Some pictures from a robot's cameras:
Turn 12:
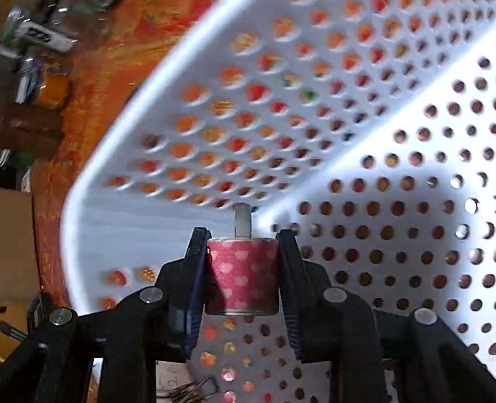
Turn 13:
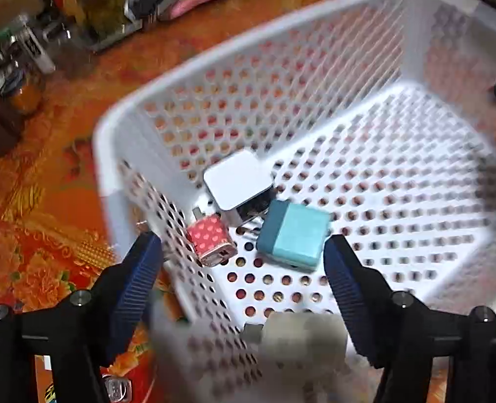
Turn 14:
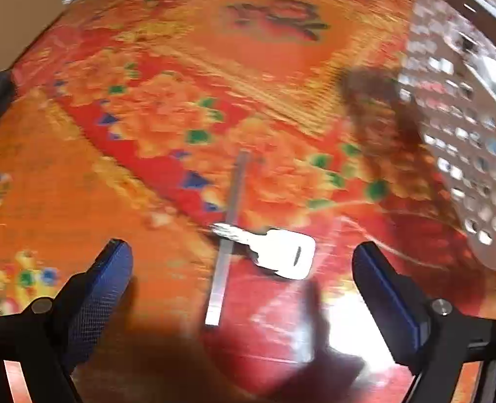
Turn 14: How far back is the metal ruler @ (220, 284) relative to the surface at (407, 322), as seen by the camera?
My estimate is 8.8 cm.
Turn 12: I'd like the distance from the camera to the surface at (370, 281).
17.3 cm from the camera.
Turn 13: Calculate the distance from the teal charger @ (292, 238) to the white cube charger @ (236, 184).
I get 6.2 cm.
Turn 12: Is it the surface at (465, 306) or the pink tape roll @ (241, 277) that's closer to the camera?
The closer one is the pink tape roll @ (241, 277).
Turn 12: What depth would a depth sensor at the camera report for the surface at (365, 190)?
17.6 cm or so.
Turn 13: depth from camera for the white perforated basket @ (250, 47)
Roughly 19.3 cm.
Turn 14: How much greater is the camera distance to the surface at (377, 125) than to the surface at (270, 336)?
Around 7.0 cm deeper.
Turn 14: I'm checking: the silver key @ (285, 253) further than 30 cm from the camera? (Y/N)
N
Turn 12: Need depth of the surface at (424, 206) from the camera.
I'd estimate 15.5 cm.
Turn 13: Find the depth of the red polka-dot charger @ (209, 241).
It's about 22.4 cm away.
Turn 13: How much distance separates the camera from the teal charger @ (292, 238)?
Maybe 21.2 cm.
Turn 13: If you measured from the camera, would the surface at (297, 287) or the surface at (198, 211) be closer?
I'd say the surface at (297, 287).
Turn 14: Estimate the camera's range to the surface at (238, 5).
I'd estimate 32.6 cm.
